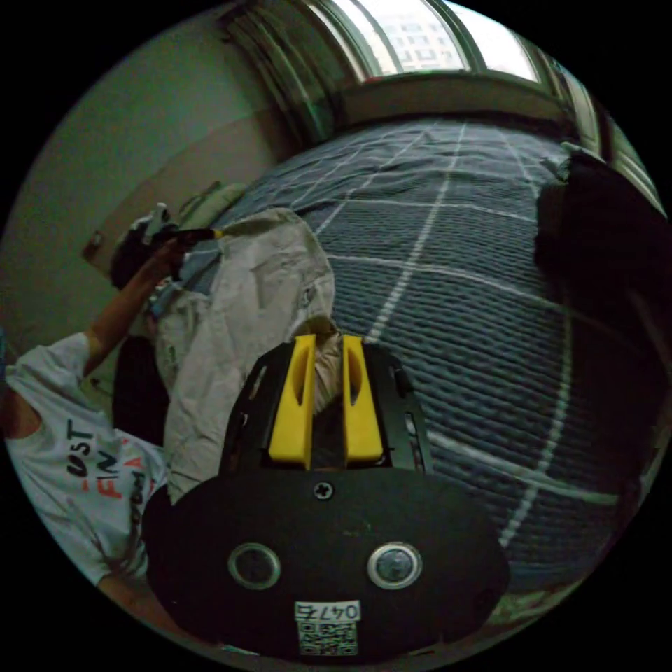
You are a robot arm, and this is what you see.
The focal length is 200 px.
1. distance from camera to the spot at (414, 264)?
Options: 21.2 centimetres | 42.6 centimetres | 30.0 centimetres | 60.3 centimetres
21.2 centimetres
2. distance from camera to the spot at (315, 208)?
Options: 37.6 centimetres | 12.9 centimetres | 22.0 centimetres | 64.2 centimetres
37.6 centimetres
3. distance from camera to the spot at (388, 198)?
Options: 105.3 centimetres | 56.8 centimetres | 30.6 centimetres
30.6 centimetres
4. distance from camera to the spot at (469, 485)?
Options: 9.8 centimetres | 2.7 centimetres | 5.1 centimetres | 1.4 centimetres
9.8 centimetres
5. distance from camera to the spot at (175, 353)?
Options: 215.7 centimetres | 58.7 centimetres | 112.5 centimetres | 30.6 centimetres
30.6 centimetres
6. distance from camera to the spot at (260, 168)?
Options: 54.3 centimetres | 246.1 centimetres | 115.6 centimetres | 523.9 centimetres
115.6 centimetres
